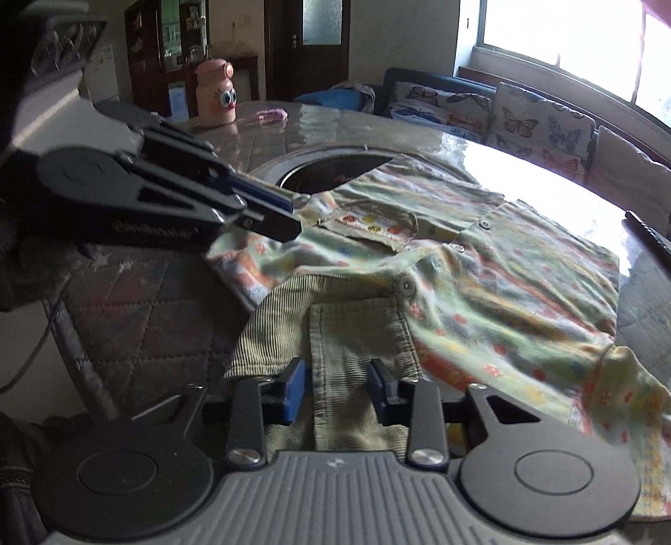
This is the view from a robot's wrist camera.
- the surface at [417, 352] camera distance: 175mm
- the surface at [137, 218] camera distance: 96mm
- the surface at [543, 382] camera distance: 166mm
